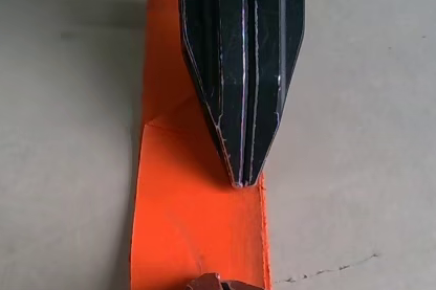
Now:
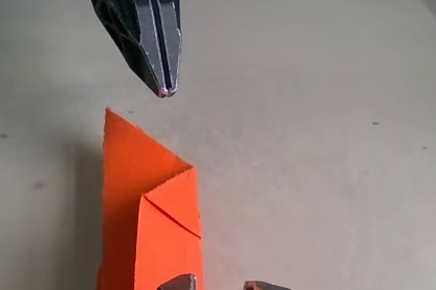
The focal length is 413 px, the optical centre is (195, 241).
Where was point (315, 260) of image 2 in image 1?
[426, 173]
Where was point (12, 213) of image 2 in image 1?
[25, 70]
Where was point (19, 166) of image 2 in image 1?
[37, 13]
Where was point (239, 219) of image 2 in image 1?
[327, 111]
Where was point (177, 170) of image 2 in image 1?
moved
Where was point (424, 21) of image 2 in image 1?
out of view
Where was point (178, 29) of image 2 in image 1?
moved
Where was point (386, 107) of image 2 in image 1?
out of view
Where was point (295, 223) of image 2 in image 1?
[400, 124]
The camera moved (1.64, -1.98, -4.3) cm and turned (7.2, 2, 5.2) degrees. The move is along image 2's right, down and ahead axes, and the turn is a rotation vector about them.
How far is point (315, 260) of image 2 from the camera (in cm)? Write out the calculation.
Match in image 1: (426, 173)
Lens distortion: small
Corrected for the turn = (426, 173) rotated by (-7.2, -2, -5.2) degrees = (400, 207)
Shift in x = 400 − 315 = 85 px
Pixels from centre = 400 − 195 = 205 px
Depth = (focal length × move right − pixels from centre × move ahead) / shift = (413 × 1.64 − 205 × (-4.3)) / 85 = (677.32 − (-881.5)) / 85 = 1558.82 / 85 = 18.3 cm
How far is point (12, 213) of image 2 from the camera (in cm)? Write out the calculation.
Match in image 1: (25, 70)
Lens distortion: small
Corrected for the turn = (25, 70) rotated by (-7.2, -2, -5.2) degrees = (3, 142)
Shift in y = 142 − 213 = -71 px
Pixels from centre = 142 − 241 = -99 px
Depth = (focal length × move down − pixels from centre × move ahead) / shift = (413 × (-1.98) − (-99) × (-4.3)) / (-71) = (-817.74 − 425.7) / (-71) = -1243.44 / (-71) = 17.5 cm
